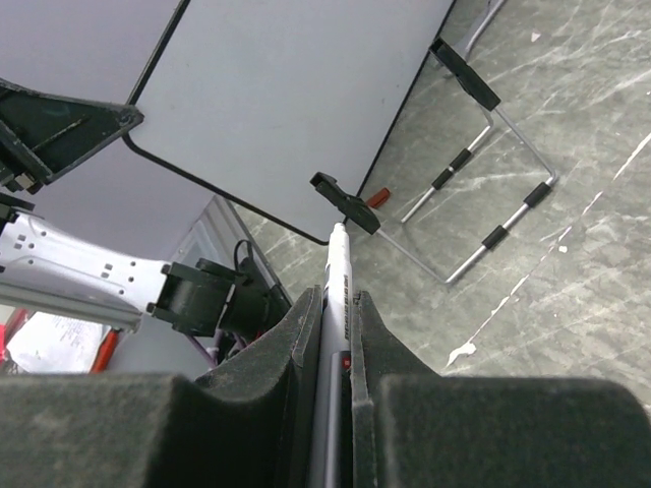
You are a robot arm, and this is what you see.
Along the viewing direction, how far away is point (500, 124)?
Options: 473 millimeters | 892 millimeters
473 millimeters
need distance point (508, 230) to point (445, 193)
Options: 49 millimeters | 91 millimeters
91 millimeters
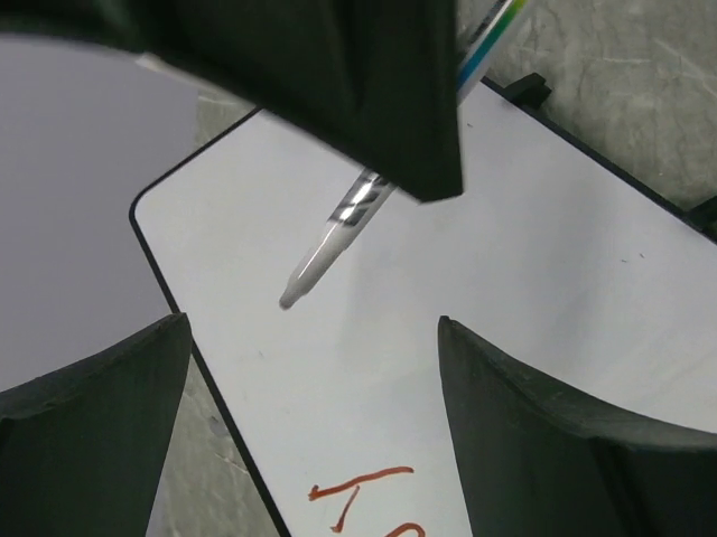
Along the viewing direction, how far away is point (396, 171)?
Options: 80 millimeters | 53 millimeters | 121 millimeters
121 millimeters
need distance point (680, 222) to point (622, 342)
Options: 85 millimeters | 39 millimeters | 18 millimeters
85 millimeters
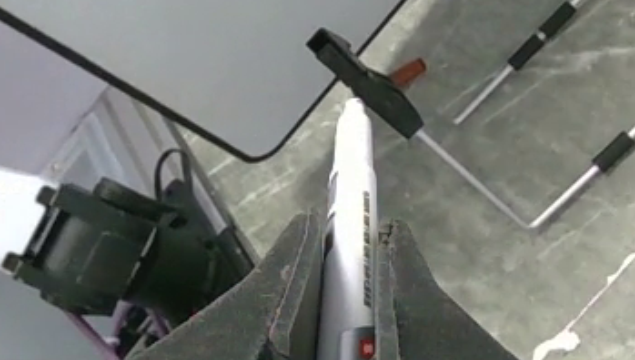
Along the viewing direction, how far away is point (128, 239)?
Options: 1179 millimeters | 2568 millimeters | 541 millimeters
541 millimeters
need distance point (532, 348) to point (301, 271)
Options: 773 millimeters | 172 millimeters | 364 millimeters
364 millimeters
